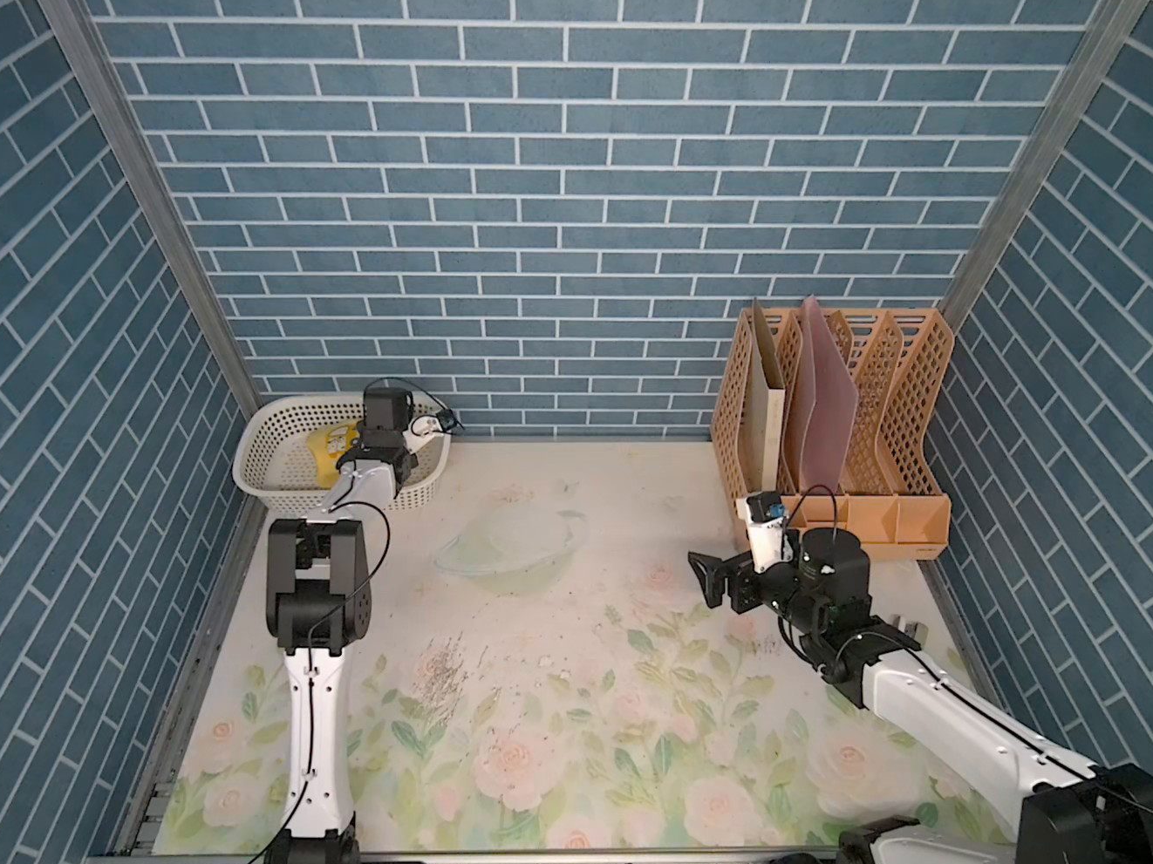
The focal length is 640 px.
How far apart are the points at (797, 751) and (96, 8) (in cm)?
125.5
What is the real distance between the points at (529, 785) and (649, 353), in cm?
71.3
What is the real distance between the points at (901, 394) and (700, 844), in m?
0.84
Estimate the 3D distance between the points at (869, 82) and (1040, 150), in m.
0.25
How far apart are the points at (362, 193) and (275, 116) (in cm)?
13.4
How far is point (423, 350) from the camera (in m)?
1.11
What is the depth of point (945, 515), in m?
1.03
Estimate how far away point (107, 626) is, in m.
0.81
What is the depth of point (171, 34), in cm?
76.1
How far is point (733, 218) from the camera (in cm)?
93.5
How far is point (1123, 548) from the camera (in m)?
0.74
